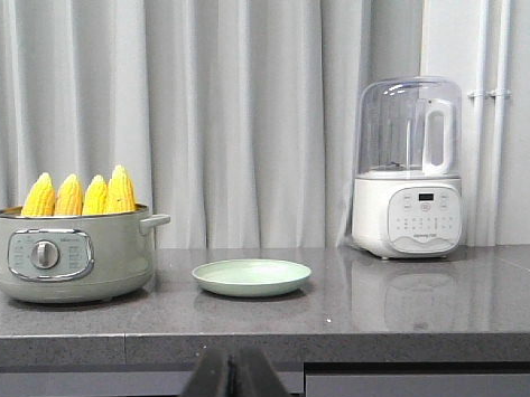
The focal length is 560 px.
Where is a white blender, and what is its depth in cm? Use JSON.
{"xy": [407, 207], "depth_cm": 109.4}
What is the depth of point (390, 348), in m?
0.695
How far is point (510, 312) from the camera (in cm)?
77.4
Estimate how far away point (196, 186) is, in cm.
128.1
